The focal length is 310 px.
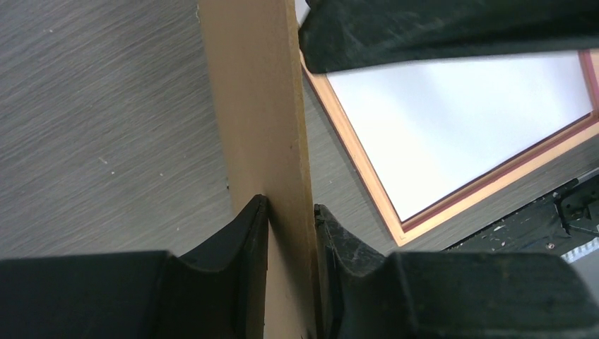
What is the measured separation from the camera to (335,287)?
0.213 ft

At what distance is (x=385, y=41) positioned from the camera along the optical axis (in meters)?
0.08

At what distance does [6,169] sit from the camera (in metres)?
0.35

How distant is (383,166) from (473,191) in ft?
0.43

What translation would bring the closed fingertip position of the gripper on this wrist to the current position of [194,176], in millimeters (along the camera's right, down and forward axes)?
(-126, -11, 226)

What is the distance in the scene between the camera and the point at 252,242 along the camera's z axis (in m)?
0.09

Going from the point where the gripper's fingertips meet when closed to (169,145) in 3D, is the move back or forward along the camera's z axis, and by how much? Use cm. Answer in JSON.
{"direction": "forward", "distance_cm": 21.4}

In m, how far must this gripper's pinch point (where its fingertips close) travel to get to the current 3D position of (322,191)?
0.25

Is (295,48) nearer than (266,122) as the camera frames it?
Yes

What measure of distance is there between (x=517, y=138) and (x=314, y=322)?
42.9 centimetres

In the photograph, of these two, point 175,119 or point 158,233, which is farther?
point 158,233

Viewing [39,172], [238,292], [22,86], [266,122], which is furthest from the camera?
[39,172]

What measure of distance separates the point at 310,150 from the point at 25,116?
0.33 metres

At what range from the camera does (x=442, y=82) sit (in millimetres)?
383

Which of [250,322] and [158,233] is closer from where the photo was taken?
[250,322]

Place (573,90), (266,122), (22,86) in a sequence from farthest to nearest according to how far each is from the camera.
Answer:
1. (573,90)
2. (22,86)
3. (266,122)

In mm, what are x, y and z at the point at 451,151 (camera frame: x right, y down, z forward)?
(203, -25, 404)

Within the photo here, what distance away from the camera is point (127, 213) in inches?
14.82

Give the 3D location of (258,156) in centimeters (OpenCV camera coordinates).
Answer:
(-1.9, -0.6, 14.6)

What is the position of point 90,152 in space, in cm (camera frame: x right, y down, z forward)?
(-24.4, -2.1, 35.4)

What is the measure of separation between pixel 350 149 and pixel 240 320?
318mm

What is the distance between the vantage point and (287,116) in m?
0.10

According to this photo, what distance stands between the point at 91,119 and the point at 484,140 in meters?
0.49

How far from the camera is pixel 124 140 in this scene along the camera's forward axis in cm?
35.6

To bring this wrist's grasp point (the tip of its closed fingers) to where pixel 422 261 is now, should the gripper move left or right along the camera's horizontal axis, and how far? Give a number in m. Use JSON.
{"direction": "right", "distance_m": 0.017}

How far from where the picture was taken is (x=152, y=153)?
36.3cm

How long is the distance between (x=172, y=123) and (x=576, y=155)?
551 mm
